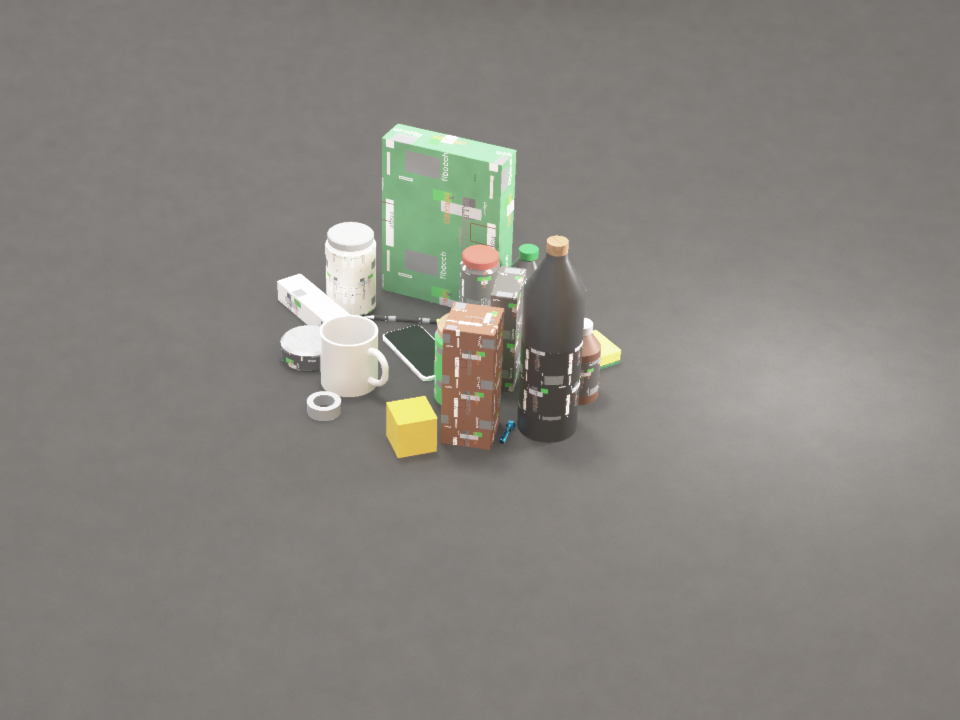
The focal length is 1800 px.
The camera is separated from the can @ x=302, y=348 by 2.74 meters.
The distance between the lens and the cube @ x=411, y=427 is 2.55 meters.
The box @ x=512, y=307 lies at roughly 2.64 meters from the camera.
